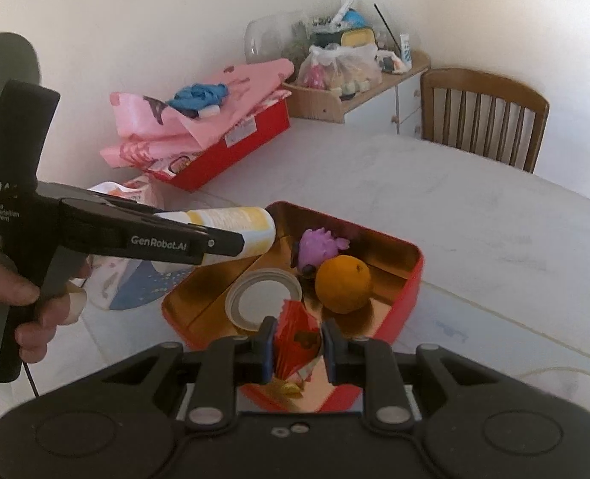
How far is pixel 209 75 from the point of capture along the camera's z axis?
700mm

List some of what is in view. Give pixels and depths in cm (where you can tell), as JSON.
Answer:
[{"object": "red packet", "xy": [296, 338], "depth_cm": 11.8}, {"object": "purple toy", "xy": [316, 249], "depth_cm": 30.6}, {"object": "red tin", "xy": [409, 295], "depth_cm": 25.7}, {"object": "white lid", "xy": [264, 298]}]

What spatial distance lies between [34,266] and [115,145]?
414mm

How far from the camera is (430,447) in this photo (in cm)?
4.3

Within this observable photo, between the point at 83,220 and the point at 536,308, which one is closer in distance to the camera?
the point at 83,220

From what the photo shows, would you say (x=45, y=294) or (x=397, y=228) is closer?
(x=45, y=294)

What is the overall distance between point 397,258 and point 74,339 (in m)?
0.412

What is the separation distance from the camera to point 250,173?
54.9 centimetres

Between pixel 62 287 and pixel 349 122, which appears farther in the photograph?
pixel 349 122

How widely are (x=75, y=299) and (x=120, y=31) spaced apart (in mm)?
615

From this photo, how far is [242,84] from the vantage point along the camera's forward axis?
1.877 feet

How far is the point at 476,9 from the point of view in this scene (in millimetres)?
690

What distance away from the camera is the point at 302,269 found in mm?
309

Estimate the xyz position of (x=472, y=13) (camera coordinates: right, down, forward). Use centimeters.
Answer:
(57.0, -74.2, 71.1)

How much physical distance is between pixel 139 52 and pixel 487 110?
1032 millimetres

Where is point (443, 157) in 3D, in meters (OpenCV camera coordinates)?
(0.251, -0.141, 0.484)

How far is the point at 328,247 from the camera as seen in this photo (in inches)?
12.16

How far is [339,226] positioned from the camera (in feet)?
1.057
